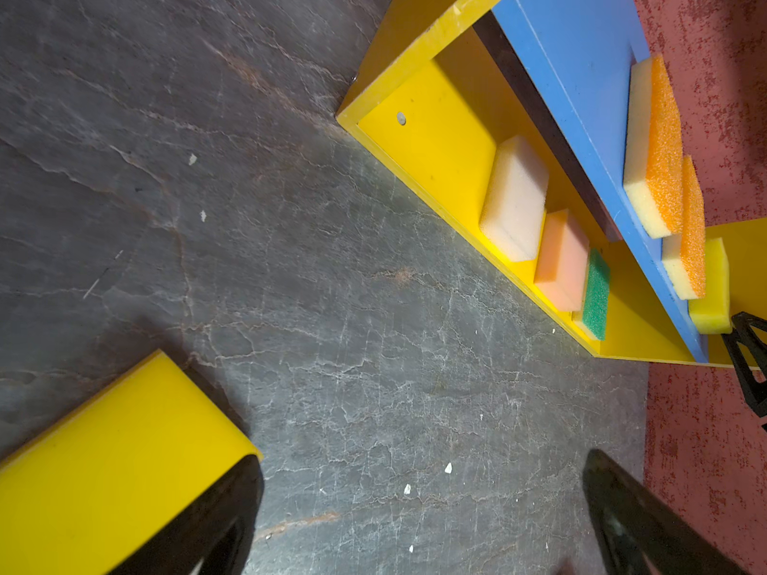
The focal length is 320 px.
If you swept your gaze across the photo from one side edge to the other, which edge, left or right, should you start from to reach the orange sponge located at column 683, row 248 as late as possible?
left
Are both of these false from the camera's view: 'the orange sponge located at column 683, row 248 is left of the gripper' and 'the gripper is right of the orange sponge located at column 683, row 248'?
yes
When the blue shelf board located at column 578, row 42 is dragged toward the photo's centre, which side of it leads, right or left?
left
